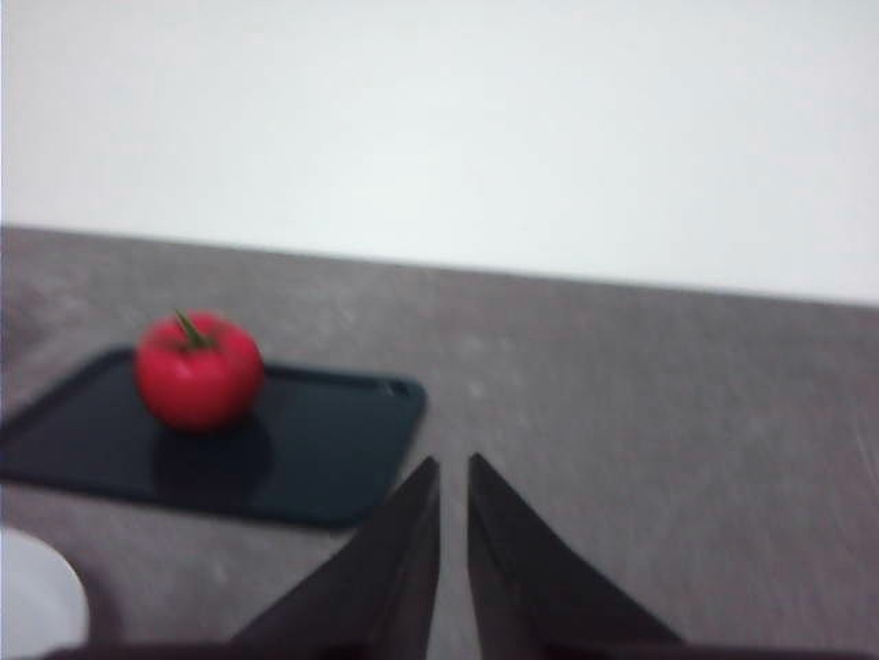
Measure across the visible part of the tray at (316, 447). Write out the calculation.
True size ≈ 26.9 cm
Edges: (12, 414), (404, 458)
Apparent size = sqrt((404 - 12)^2 + (458 - 414)^2) = 394 px
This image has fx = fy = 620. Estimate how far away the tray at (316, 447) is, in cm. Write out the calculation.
Distance = focal length * true size / apparent size = 620 * 26.9 / 394 = 42.3 cm
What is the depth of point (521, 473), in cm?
40.4
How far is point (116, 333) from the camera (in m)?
0.550
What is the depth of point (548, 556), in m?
0.084
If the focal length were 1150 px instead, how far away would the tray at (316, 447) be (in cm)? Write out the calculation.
Distance = focal length * true size / apparent size = 1150 * 26.9 / 394 = 78.5 cm
